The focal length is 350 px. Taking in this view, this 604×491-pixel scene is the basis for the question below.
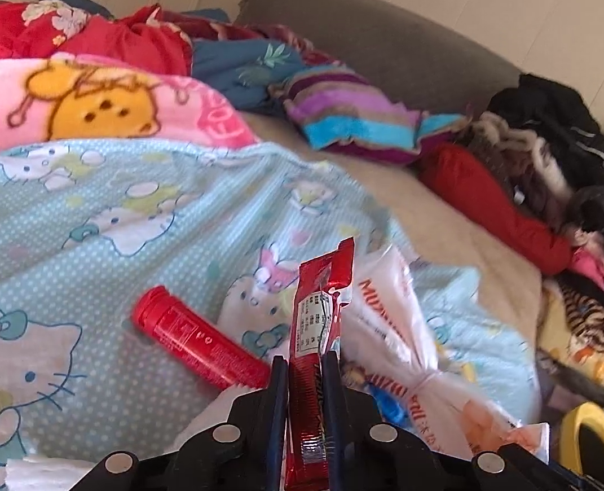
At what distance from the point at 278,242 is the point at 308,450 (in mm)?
248

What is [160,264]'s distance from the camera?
0.25 metres

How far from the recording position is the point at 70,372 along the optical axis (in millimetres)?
157

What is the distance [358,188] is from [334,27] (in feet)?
4.62

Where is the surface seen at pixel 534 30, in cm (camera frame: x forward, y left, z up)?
(120.1, -114.8, 112.5)

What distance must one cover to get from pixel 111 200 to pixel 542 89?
1.31m

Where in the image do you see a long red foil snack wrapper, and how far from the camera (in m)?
(315, 344), 0.121 m

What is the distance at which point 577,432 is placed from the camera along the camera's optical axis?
0.24m

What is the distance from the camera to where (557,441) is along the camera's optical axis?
249mm

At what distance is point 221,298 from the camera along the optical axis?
25.0 cm

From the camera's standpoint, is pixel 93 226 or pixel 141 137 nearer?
pixel 93 226

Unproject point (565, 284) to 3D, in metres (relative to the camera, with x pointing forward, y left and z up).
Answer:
(0.822, -0.796, -0.092)

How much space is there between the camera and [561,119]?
2.954 feet

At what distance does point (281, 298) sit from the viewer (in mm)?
287

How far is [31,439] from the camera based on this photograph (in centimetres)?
11.4

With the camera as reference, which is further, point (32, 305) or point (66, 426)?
point (32, 305)

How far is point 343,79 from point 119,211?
25.32 inches

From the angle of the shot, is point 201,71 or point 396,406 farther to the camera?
point 201,71
